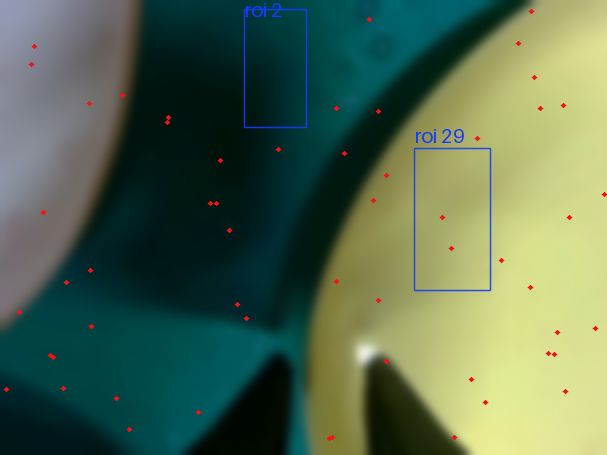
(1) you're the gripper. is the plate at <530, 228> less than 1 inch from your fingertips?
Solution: No.
